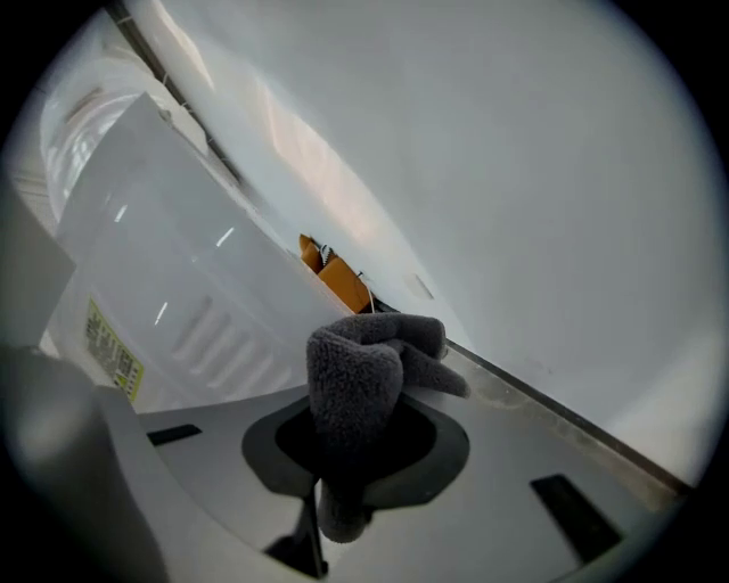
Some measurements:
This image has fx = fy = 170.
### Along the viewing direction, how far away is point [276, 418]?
56 mm

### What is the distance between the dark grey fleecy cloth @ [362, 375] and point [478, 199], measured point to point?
195 mm

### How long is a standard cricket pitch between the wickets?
A cricket pitch is 22 yards long, about 20 metres.

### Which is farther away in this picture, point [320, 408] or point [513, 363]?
point [513, 363]

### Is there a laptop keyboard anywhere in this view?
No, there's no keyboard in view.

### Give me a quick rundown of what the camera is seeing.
It's a tilted wide-angle view with black corners, showing a dark grey fleecy item at the gripper, in front of a white ribbed plastic object with a yellow-green label. A plain pale wall or panel fills the right side, and something orange-brown pokes out behind the white object.

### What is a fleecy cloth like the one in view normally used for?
Wiping and drying surfaces

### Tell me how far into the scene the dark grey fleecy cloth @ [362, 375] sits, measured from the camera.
67 mm

